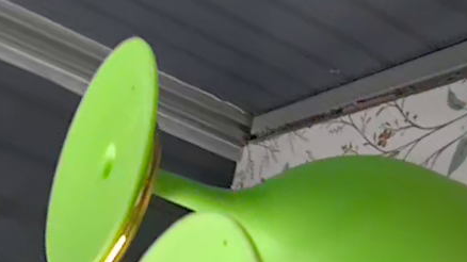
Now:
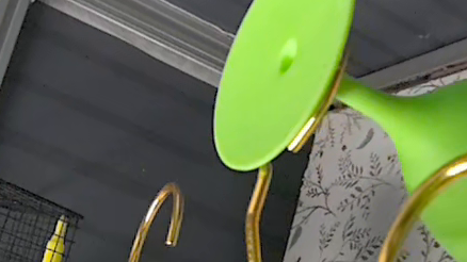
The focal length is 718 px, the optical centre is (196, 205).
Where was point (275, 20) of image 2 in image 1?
[98, 124]
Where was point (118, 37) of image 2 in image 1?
[34, 73]
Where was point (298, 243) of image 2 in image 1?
out of view
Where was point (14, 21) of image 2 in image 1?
out of view
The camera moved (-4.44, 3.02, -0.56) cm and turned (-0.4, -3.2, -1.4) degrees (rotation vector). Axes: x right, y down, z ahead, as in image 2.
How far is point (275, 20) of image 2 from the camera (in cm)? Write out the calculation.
In image 1: (98, 124)
Lens distortion: small, but non-square pixels can throw off triangulation
Depth by eye ≈ 24.6 cm
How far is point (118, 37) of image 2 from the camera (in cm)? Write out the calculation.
In image 1: (34, 73)
Lens distortion: small, but non-square pixels can throw off triangulation
Depth by eye ≈ 82.0 cm
